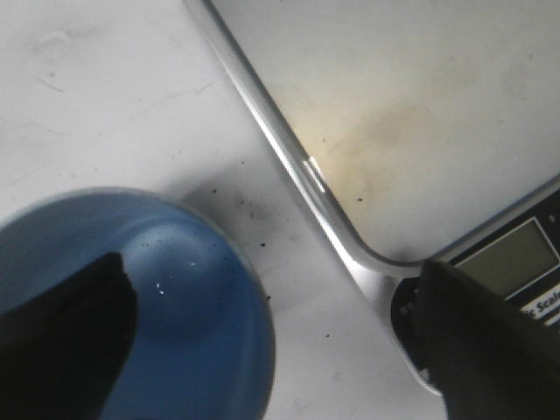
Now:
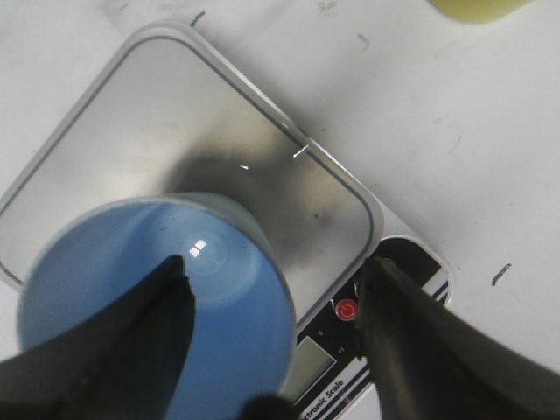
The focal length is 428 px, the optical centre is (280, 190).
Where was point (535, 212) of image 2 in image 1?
out of view
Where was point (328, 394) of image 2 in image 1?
[535, 308]
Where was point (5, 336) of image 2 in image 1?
[120, 122]
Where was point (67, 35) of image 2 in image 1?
out of view
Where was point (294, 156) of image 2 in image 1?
out of view
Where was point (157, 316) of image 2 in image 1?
on the gripper
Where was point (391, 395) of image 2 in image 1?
on the gripper
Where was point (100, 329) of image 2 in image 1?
on the gripper
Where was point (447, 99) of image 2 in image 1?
out of view
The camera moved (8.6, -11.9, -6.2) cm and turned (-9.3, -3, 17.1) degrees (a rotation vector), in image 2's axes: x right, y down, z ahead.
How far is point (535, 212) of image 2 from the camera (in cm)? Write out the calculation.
Same point in image 1: out of view, so can't triangulate
Depth ≈ 23.2 cm
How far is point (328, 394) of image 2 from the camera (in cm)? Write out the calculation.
Same point in image 1: (535, 308)
Lens distortion: small
Corrected for the turn = (535, 308) rotated by (9.3, 3, -17.1) degrees = (575, 156)
Shift in x = 575 - 328 = 247 px
Pixels from centre = 575 - 280 = 295 px
Depth = (focal length × move right - pixels from centre × move ahead) / shift = (428 × 8.6 - 295 × (-6.2)) / 247 = (3680.8 - (-1829)) / 247 = 5509.8 / 247 = 22.3 cm
